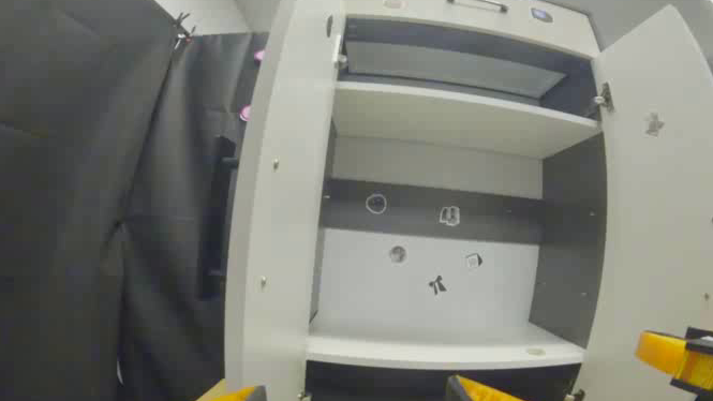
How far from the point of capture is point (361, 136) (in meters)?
0.751

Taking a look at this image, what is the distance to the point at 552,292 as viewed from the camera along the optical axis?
0.603 m

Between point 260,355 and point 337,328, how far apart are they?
371 millimetres

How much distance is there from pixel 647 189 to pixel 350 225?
56.9 cm

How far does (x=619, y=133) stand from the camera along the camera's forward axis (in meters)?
0.449

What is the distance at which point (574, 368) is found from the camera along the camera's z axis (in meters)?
0.446

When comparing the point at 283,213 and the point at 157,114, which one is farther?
the point at 157,114

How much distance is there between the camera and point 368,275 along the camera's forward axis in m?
0.703

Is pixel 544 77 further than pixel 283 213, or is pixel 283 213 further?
pixel 544 77

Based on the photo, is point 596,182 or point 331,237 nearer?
point 596,182

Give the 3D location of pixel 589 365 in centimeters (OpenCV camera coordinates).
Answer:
(38.9, 30.3, 40.8)

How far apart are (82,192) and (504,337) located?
1106 mm

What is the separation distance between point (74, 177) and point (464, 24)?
1060 millimetres

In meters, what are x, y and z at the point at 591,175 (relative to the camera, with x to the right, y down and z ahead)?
(0.439, -0.061, 0.532)

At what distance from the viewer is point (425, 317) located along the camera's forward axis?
0.692 metres

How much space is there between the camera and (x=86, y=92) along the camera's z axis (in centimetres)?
79.5

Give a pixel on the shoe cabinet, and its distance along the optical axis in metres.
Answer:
(437, 150), 0.748 metres

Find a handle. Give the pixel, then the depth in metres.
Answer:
[476, 2], 0.548 metres

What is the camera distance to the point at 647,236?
1.182 ft
